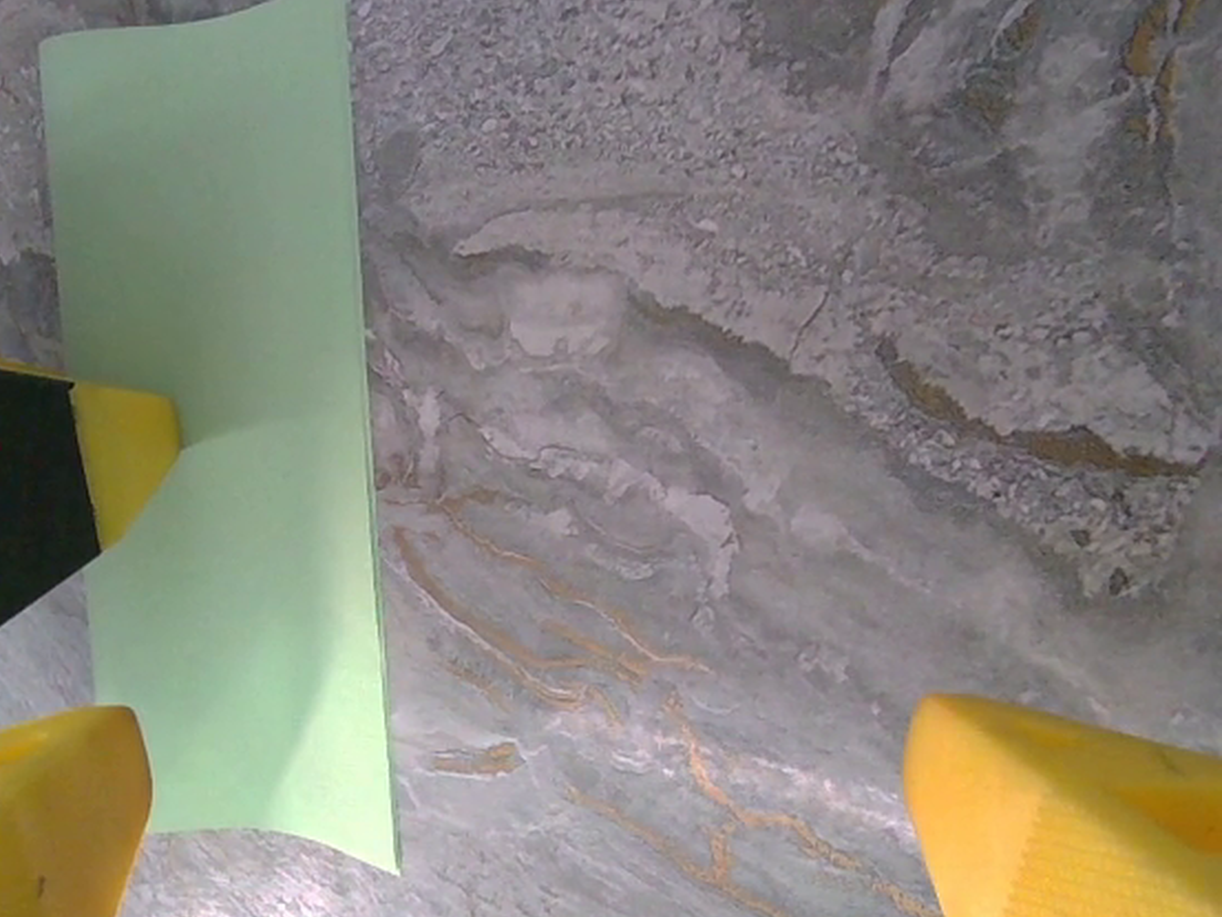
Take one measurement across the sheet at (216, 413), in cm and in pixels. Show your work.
Actual size ~ 20.6 cm
Edges: (192, 22), (242, 827)
Size in pixels = sqrt((242 - 192)**2 + (827 - 22)**2) = 807 px
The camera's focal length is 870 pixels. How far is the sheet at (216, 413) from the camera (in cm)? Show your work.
Distance from the camera = focal length * actual size / size in pixels = 870 * 20.6 / 807 = 22.2 cm
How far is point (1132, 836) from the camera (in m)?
0.063
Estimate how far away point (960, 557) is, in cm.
12.1
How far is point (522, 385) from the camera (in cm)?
16.2
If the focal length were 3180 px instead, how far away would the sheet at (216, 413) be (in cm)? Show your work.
Distance from the camera = focal length * actual size / size in pixels = 3180 * 20.6 / 807 = 81.2 cm
